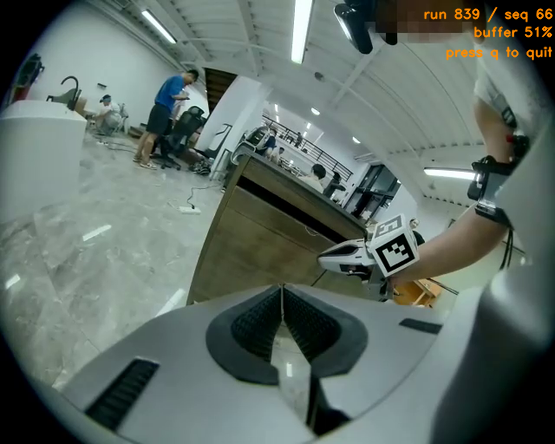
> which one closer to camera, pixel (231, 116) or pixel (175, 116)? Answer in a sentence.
Pixel (175, 116) sits closer.
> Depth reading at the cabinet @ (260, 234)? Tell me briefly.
Approximately 0.37 m.
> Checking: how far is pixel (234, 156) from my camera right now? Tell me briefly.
Estimated at 2.09 m.
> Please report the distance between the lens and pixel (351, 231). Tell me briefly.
Maybe 0.37 m.
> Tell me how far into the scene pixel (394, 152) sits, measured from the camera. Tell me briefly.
Roughly 2.47 m.
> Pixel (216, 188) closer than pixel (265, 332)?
No.
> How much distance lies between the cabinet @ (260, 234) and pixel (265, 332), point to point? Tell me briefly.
About 0.30 m, straight-line.
